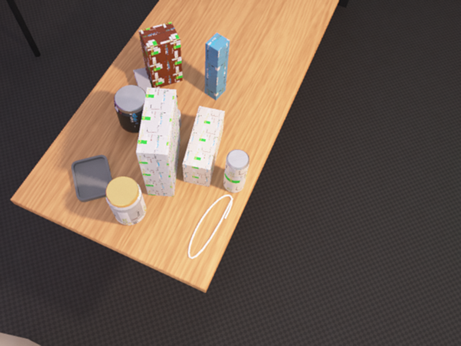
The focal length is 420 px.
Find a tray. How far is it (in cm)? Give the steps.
Position in the image: (91, 177)
Opposite edges: (74, 182), (110, 174)
Size in the image = sqrt((110 - 74)**2 + (182 - 174)**2) = 37 px
Actual size ~ 8.8 cm
Distance from the camera = focal length * actual size / size in the image = 420 * 8.8 / 37 = 99.9 cm
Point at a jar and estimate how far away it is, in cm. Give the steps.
Position in the image: (130, 107)
Opposite edges: (124, 129), (131, 85)
Size in the image = sqrt((131 - 124)**2 + (129 - 85)**2) = 45 px
Actual size ~ 11.5 cm
Distance from the camera = focal length * actual size / size in the image = 420 * 11.5 / 45 = 107.3 cm
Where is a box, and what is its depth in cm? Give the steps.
Position in the image: (203, 146)
Opposite edges: (193, 183), (212, 109)
Size in the image = sqrt((212 - 193)**2 + (183 - 109)**2) = 76 px
Actual size ~ 18.7 cm
Distance from the camera = focal length * actual size / size in the image = 420 * 18.7 / 76 = 103.3 cm
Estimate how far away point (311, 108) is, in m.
1.918
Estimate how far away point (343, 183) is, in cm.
175.7
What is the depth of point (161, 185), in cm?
96.6
